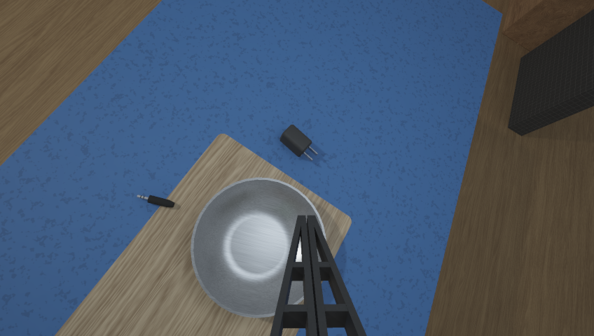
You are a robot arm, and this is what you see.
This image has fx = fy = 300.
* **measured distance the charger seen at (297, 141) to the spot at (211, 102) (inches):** 5.5
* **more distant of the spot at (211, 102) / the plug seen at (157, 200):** spot at (211, 102)
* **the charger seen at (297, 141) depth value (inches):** 16.7
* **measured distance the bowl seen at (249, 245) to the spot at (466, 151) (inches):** 16.5
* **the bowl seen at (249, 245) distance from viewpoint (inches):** 15.2
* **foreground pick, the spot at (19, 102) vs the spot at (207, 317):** spot at (207, 317)
